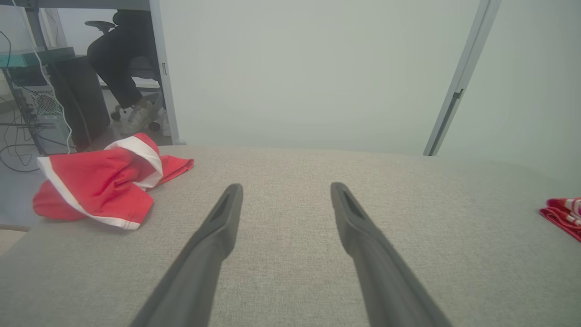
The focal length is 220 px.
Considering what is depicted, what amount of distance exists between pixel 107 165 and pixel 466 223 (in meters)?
0.52

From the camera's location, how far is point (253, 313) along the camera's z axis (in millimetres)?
209

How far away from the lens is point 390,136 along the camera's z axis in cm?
87.3

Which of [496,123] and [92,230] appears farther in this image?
[496,123]

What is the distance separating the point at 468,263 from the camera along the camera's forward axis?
26.8 cm

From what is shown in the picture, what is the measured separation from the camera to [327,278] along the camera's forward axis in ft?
0.79

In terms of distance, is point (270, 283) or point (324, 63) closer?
point (270, 283)

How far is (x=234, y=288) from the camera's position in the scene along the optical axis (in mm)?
226

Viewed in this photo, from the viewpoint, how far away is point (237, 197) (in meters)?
0.10

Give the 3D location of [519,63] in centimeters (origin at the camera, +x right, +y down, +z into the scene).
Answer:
(81.2, -39.6, 74.0)

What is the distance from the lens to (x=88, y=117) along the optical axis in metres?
1.31

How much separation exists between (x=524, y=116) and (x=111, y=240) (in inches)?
52.14

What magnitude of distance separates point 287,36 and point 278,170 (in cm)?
50.0

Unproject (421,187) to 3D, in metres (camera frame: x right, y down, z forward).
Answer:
(0.239, 0.023, 0.405)

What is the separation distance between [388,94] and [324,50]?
0.28m

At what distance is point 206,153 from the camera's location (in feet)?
1.57

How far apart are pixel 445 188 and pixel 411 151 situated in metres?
0.56

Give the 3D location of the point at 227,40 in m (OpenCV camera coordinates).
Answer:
(-0.199, -0.421, 0.689)

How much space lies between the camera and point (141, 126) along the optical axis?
1.58 metres

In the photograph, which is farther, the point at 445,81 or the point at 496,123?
the point at 496,123

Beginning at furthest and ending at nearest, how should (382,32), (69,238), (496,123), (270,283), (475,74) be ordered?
(496,123) → (475,74) → (382,32) → (69,238) → (270,283)

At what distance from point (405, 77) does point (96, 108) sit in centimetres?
181.3

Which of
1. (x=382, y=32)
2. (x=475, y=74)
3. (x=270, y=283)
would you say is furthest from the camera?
(x=475, y=74)
